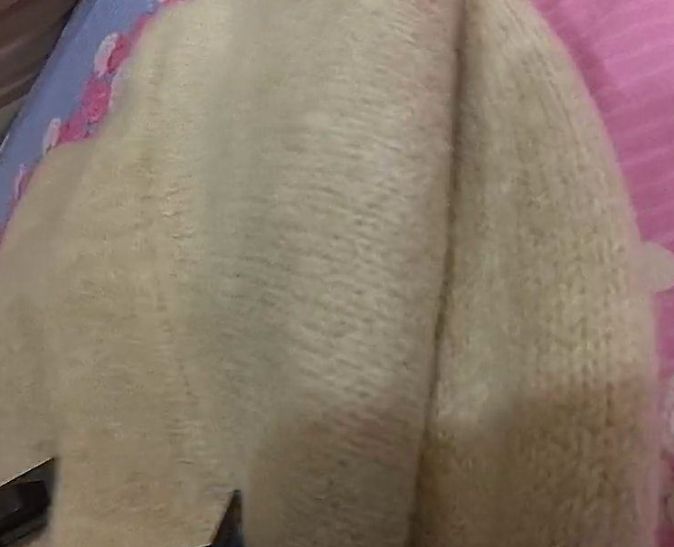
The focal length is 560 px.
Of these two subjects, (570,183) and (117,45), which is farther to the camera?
(117,45)

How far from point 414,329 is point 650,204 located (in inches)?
2.68

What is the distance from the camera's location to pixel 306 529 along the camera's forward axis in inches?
2.97

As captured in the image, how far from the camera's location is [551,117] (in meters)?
0.08

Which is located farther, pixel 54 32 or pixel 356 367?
pixel 54 32

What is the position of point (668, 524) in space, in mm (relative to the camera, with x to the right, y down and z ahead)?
(68, 49, 91)

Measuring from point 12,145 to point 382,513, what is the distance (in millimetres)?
633

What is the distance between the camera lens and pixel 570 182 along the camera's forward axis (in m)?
0.07

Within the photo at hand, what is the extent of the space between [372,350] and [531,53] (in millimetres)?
56

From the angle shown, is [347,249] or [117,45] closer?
[347,249]

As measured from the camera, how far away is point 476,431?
73mm

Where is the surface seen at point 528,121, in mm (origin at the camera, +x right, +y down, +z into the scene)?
(29, -24, 82)

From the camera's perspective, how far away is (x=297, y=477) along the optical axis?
7.8 cm

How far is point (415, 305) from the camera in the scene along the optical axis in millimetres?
80

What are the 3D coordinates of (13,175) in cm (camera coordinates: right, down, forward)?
(-34.1, -11.6, 51.8)

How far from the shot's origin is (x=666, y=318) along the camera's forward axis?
0.10m

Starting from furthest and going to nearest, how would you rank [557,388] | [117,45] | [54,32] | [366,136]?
[54,32]
[117,45]
[366,136]
[557,388]

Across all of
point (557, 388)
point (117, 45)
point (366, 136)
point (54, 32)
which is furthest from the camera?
point (54, 32)

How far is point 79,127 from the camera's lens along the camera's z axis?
1.255 feet

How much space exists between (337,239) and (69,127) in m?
0.40

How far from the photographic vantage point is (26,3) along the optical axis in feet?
1.40

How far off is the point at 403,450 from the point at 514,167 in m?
0.04

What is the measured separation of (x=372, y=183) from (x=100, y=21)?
1.372 ft
